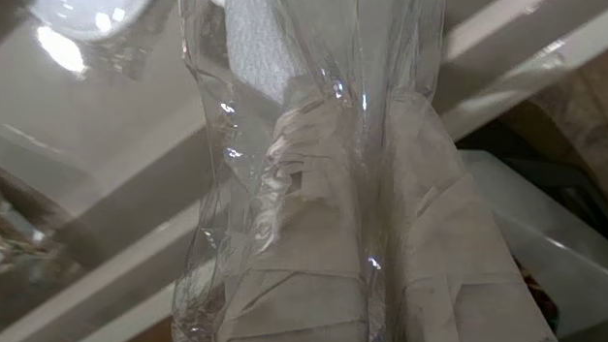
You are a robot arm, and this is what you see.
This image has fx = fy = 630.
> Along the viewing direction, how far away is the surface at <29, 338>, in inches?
Looks like 19.9 in.
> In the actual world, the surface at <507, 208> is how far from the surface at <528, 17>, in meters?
It's about 0.478 m.
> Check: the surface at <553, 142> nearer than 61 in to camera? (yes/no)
Yes.
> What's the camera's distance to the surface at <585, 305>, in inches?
Looks like 33.5 in.
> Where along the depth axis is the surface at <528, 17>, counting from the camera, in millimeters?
Around 348 mm.
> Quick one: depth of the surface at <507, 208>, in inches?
Approximately 31.1 in.
